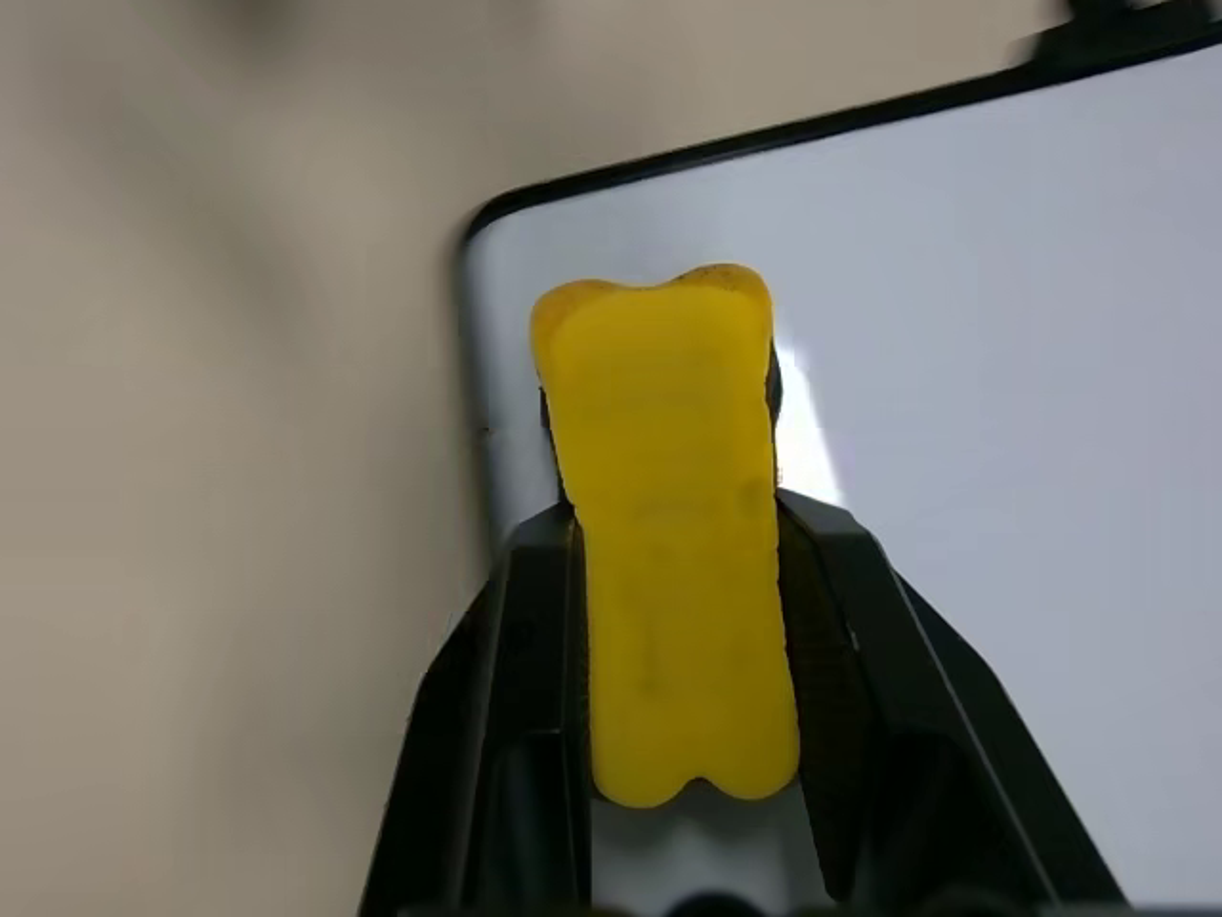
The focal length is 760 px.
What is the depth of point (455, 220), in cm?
13.4
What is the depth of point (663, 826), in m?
0.100
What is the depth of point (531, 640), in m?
0.072
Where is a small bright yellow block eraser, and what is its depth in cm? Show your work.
Location: (652, 371)
Opposite edges: (648, 288), (688, 780)
Size in the image = √((688 − 648)² + (780 − 288)²) = 494 px
Actual size ≈ 5.8 cm
Distance from the camera = focal length × actual size / size in the image = 760 × 5.8 / 494 = 8.9 cm
